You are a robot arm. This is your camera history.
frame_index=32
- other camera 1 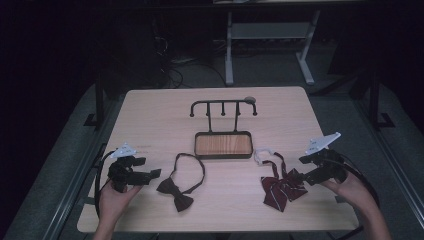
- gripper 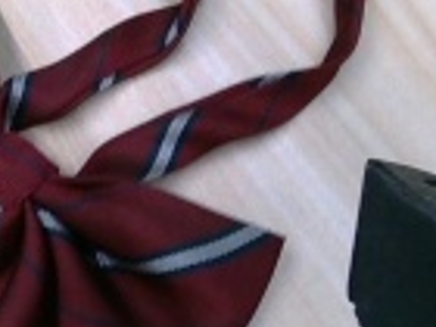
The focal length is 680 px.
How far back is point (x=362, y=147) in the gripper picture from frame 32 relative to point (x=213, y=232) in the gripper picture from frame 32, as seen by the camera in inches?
about 1.1 inches

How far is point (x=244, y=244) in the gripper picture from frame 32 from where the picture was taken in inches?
about 6.2 inches

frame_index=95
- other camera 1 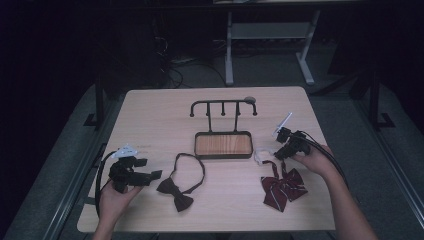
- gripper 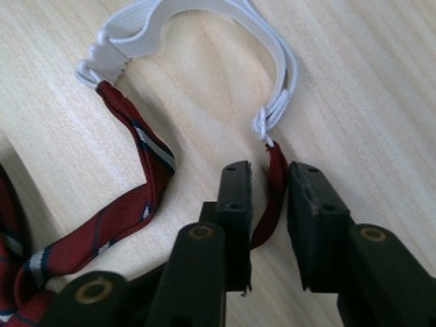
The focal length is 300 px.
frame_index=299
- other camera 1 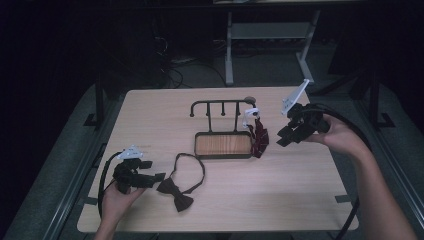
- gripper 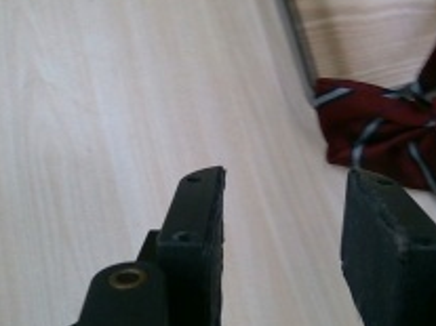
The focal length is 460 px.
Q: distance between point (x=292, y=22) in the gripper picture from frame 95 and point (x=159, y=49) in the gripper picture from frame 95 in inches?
about 2.0 inches

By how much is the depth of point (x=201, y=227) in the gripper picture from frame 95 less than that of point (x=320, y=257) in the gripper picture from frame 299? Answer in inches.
7.4 inches

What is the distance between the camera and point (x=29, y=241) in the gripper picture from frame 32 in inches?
about 5.8 inches

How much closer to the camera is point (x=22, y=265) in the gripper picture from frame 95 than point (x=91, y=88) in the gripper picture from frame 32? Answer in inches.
2.3 inches

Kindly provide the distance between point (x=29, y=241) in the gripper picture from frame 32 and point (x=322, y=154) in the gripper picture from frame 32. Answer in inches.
about 3.1 inches

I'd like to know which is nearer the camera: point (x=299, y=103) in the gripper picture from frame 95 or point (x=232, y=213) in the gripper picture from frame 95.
point (x=232, y=213) in the gripper picture from frame 95

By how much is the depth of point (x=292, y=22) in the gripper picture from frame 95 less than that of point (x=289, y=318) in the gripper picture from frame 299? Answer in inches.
5.8 inches

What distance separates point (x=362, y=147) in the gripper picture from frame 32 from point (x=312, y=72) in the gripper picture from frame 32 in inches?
about 0.9 inches

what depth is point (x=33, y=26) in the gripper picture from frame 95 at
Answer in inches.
about 4.7 inches

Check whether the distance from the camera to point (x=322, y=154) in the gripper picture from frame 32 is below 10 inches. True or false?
true

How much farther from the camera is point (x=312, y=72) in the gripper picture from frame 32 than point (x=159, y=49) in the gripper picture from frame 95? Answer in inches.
2.6 inches

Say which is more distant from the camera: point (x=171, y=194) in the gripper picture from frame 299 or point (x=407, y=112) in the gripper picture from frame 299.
point (x=171, y=194) in the gripper picture from frame 299

